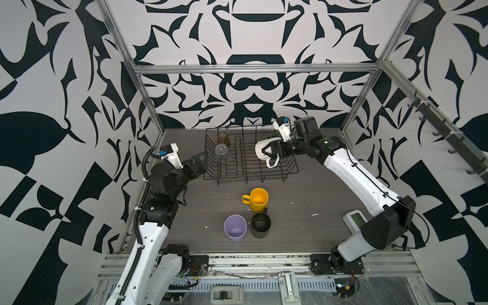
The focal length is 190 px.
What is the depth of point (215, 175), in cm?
99.3
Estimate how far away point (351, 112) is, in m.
1.16
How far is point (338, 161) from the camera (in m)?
0.52
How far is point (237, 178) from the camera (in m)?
0.98
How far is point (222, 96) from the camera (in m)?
1.11
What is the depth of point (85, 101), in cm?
68.4
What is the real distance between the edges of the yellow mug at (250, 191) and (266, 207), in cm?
9.8
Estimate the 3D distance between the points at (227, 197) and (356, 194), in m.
0.59
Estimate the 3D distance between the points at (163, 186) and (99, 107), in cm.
49.6
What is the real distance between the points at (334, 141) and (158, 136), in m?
1.11
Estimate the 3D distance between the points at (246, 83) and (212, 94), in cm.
20.7
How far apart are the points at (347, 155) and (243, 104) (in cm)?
74.0
